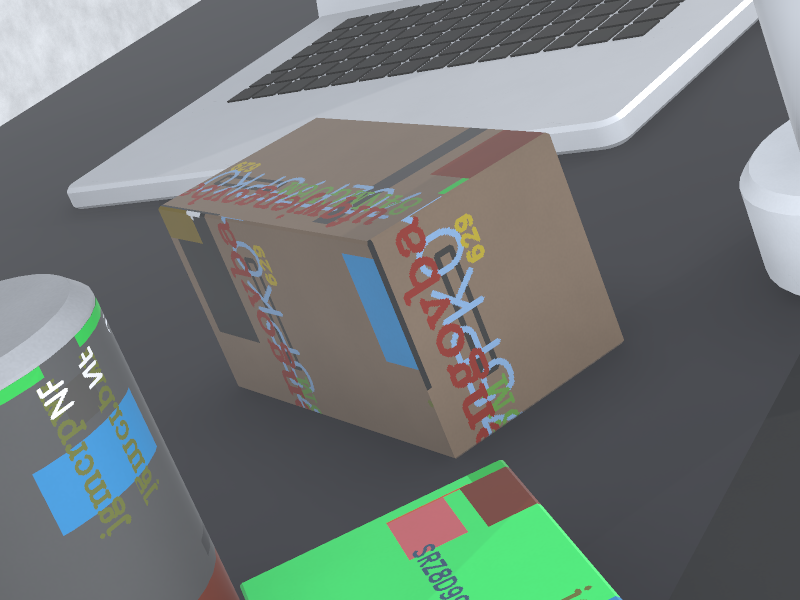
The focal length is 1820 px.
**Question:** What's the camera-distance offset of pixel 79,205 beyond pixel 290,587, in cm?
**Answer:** 49.7

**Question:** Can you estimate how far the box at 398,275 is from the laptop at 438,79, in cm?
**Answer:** 36.3

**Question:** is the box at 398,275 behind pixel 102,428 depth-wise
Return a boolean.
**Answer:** true

